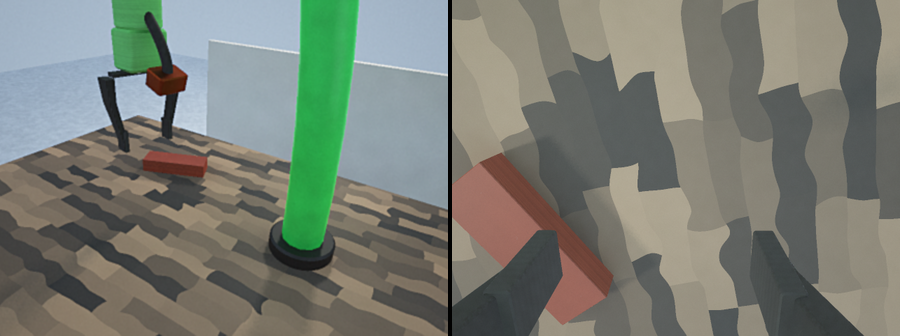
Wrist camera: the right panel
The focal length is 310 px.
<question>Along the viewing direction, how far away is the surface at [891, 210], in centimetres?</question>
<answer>21.5 centimetres</answer>
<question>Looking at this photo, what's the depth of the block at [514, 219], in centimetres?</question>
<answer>19.1 centimetres</answer>
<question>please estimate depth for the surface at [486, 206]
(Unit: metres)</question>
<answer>0.188 metres</answer>
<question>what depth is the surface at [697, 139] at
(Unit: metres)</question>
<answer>0.201 metres</answer>
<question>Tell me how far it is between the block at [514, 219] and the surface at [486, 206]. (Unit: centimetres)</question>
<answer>1.8 centimetres</answer>
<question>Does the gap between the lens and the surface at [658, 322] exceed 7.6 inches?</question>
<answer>yes</answer>
